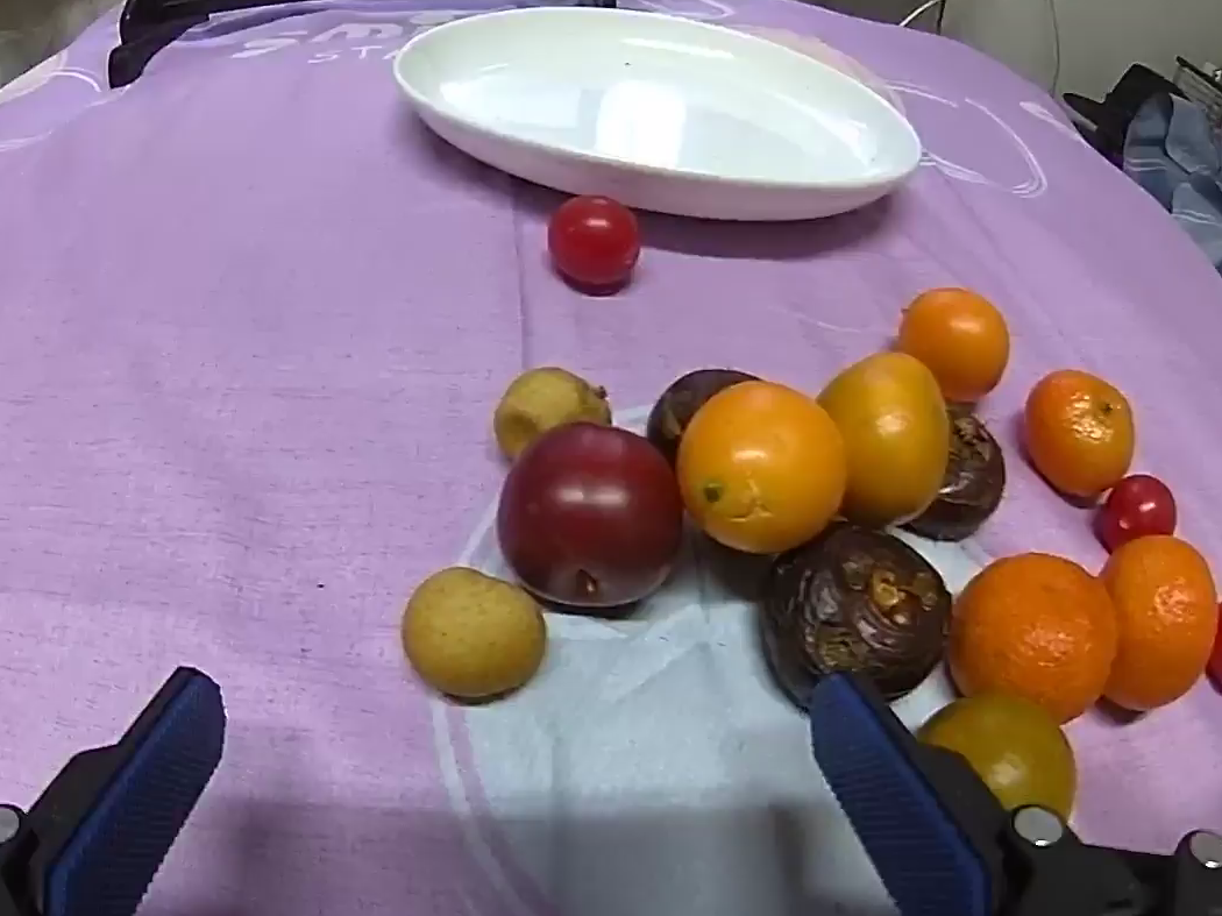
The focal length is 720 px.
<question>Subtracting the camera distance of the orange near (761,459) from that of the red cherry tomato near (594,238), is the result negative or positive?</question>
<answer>positive</answer>
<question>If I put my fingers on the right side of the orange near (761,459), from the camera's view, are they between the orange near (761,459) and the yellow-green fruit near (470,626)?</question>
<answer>no</answer>
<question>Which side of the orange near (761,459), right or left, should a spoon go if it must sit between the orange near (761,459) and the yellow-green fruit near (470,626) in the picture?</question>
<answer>left</answer>
